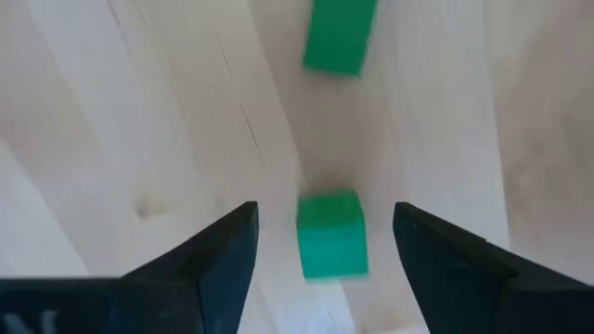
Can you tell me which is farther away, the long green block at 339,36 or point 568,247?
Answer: Point 568,247, by depth.
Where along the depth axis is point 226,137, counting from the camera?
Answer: About 5.9 in.
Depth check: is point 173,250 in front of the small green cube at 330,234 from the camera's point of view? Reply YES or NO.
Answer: YES
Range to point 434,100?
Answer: 5.5 in from the camera.
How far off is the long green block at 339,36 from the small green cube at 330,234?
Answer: It comes to 3.2 in.
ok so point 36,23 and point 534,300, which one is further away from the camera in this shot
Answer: Point 36,23 is further away.
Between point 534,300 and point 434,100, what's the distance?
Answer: ~4.3 in
